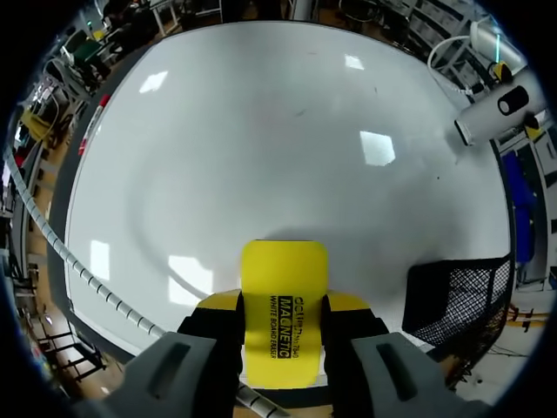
How far away does the whiteboard at pixel (x=261, y=131) sit from the point where this was shot? Roughly is fine.
about 6in
Work out how far pixel (x=166, y=321) is from the camera's viewpoint. Roughly is fine.
about 5in
camera to pixel (x=282, y=105) distance pls
Roughly is fine.
about 7in
Tell me if pixel (x=130, y=263) is nearer to the camera than 2.4in.
no
Could you estimate how far pixel (x=149, y=319) is from the camera? Roughly is fine.
about 5in
